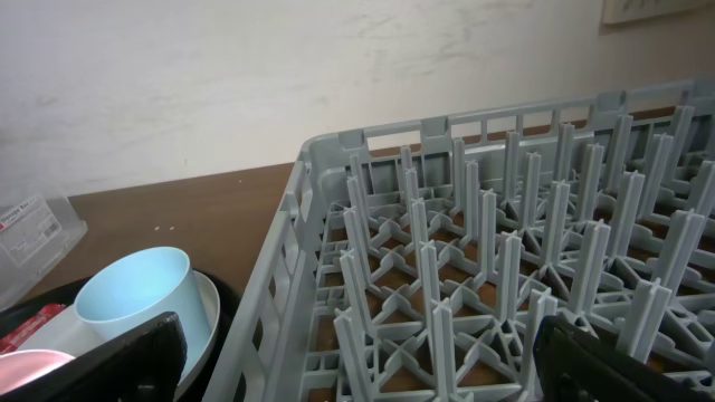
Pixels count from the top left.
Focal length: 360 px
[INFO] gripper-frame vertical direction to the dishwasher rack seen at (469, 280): down
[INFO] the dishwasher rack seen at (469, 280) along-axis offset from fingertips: 0.179m
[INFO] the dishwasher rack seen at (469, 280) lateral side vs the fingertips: right
